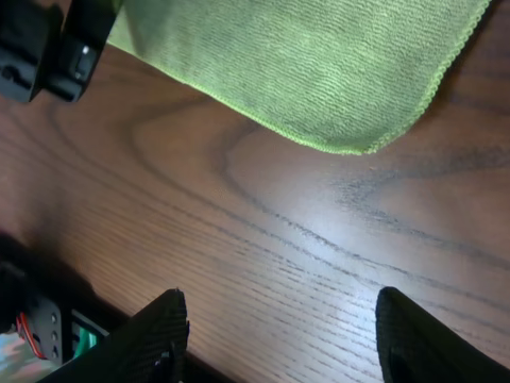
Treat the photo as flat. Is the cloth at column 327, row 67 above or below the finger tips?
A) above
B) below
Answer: A
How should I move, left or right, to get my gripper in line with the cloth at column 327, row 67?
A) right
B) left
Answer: A
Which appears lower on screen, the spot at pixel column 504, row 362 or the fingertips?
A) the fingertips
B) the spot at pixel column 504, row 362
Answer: B
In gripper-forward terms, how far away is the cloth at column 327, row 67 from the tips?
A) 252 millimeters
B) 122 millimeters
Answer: B
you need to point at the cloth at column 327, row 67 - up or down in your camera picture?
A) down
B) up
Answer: B
